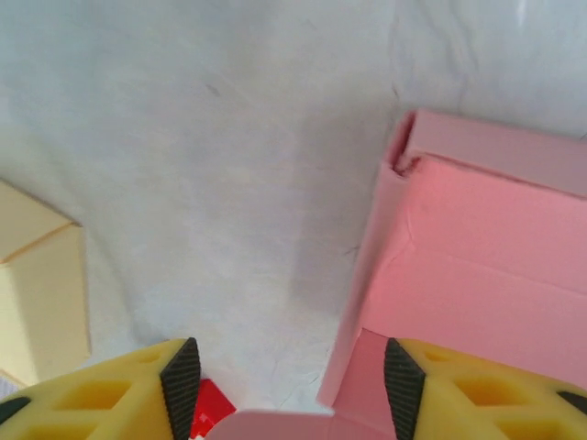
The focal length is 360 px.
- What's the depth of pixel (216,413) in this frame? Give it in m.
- 0.234 m
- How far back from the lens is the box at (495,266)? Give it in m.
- 0.125 m
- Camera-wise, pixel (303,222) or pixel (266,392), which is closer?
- Pixel (303,222)
